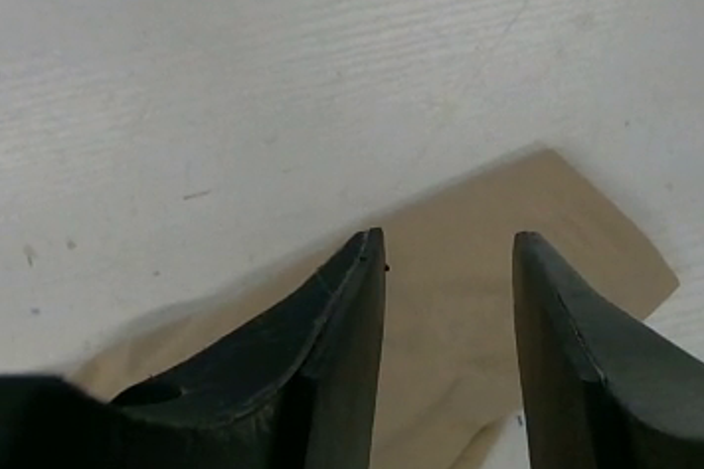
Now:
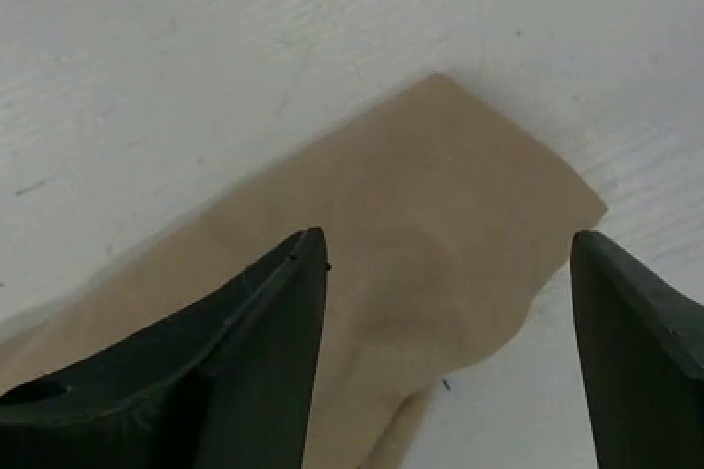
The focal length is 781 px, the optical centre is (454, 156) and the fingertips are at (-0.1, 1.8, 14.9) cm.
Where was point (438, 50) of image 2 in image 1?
[556, 129]
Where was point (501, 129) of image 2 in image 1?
[598, 203]
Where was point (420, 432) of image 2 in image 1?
[489, 457]
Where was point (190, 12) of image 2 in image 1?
[355, 68]
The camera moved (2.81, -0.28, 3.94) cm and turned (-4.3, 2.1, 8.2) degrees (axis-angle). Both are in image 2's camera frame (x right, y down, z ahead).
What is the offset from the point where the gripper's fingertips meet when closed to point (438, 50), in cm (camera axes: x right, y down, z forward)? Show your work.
Same point in image 1: (556, 129)
Lens distortion: small
Without the rotation = (556, 129) rotated by (4.3, -2.1, -8.2) degrees = (519, 58)
Parallax in x = 519 - 438 = 81 px
Pixels from centre = 519 - 454 = 65 px
Depth = (focal length · move right - pixels from centre · move ahead) / parallax = (781 · 2.81 - 65 · 3.94) / 81 = (2194.61 - 256.1) / 81 = 1938.51 / 81 = 23.9 cm
Right of the camera = (x - centre x) · depth / focal length = (438 - 454) · 23.9 / 781 = -0.5 cm
Down from the camera = (y - centre y) · depth / focal length = (50 - 156) · 23.9 / 781 = -3.2 cm
From the fingertips = (right, down, depth) - fingertips = (-0.5, -3.2, 23.9) - (-0.1, 1.8, 14.9) = (-0.4, -5.0, 9.0) cm
Would closing now pinch that exact spot? no
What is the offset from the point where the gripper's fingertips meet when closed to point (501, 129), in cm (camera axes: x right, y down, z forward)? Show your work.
Same point in image 1: (598, 203)
Lens distortion: small
Without the rotation = (598, 203) rotated by (4.3, -2.1, -8.2) degrees = (570, 126)
Parallax in x = 570 - 501 = 69 px
Pixels from centre = 570 - 454 = 116 px
Depth = (focal length · move right - pixels from centre · move ahead) / parallax = (781 · 2.81 - 116 · 3.94) / 69 = (2194.61 - 457.04) / 69 = 1737.57 / 69 = 25.2 cm
Right of the camera = (x - centre x) · depth / focal length = (501 - 454) · 25.2 / 781 = 1.5 cm
Down from the camera = (y - centre y) · depth / focal length = (129 - 156) · 25.2 / 781 = -0.9 cm
From the fingertips = (right, down, depth) - fingertips = (1.5, -0.9, 25.2) - (-0.1, 1.8, 14.9) = (1.6, -2.7, 10.3) cm
Would closing now pinch that exact spot? no
